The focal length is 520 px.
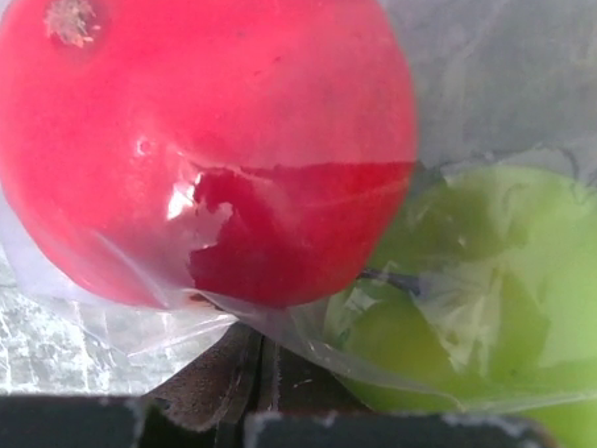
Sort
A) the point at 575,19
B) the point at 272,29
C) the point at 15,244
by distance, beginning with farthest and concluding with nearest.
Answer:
the point at 15,244 > the point at 575,19 > the point at 272,29

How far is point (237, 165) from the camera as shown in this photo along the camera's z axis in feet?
0.32

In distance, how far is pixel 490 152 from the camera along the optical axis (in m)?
0.14

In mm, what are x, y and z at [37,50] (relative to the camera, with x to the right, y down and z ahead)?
(-50, -33, 98)

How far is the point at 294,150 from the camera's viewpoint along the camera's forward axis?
0.10 m

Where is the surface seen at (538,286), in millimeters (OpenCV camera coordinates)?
(51, 13, 110)

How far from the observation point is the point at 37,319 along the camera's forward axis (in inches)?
8.15

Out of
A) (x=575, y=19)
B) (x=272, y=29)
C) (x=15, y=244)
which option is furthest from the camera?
(x=15, y=244)

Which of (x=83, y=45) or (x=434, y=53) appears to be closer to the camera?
(x=83, y=45)

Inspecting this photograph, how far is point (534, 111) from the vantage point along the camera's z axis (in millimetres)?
128

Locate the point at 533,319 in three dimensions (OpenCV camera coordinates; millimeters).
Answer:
(50, 20, 109)

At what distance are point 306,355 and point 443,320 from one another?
0.110 ft

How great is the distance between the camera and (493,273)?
11.3cm

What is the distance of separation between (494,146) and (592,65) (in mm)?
28

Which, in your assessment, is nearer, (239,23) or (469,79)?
(239,23)

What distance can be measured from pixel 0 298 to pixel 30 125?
13.5cm

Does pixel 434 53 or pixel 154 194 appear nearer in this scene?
pixel 154 194

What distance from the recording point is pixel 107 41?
0.10m

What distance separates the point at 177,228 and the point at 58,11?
4.7cm

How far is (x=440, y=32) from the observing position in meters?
0.12

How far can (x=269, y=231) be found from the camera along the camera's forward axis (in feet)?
0.34

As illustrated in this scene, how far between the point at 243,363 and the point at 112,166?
44 millimetres
